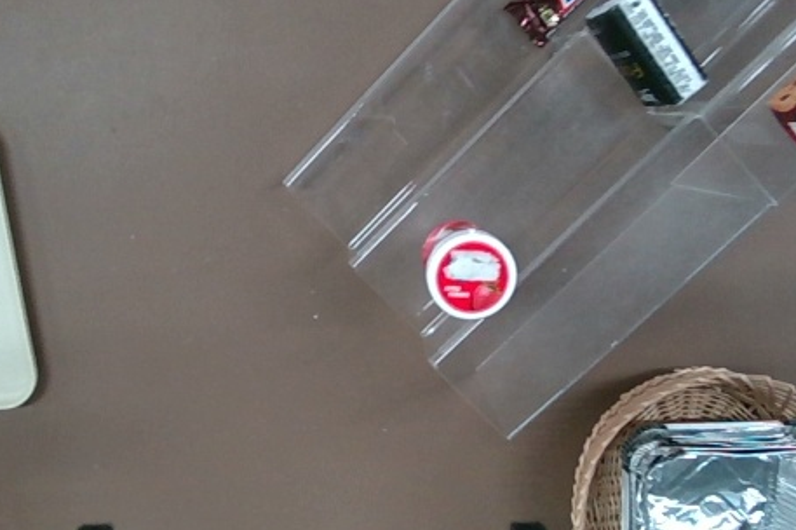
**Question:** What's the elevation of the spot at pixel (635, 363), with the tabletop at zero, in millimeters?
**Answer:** Its height is 0 millimetres.

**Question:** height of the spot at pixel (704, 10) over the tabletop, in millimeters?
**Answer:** It's 17 millimetres up.

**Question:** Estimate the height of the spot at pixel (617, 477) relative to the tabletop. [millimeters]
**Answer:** Its height is 67 millimetres.

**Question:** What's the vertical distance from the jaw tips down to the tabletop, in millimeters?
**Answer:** The tips are 441 millimetres up.

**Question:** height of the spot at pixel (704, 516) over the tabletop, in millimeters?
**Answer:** It's 73 millimetres up.

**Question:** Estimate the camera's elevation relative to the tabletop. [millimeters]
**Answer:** The camera is at 580 millimetres.

